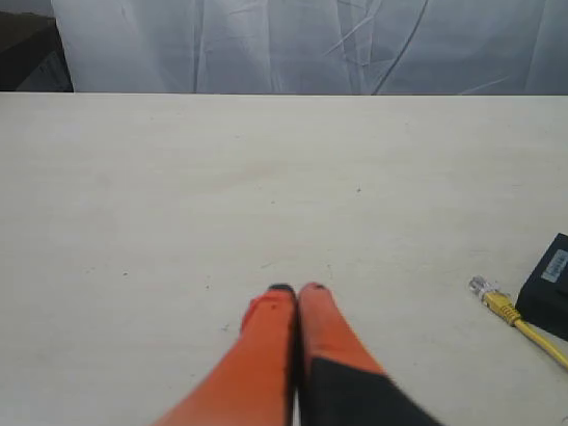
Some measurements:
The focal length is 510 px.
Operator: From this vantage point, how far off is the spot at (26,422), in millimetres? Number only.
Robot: 304
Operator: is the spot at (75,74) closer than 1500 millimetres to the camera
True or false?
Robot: true
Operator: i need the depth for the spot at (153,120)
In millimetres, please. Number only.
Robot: 617
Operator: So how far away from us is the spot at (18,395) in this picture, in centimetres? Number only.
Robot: 31.8
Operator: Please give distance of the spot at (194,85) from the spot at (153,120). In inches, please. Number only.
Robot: 8.3
